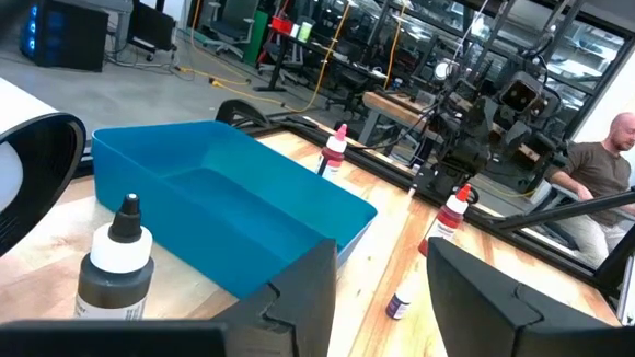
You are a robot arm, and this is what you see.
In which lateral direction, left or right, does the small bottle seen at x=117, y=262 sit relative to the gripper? Left.
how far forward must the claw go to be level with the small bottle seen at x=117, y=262 0.060 m.
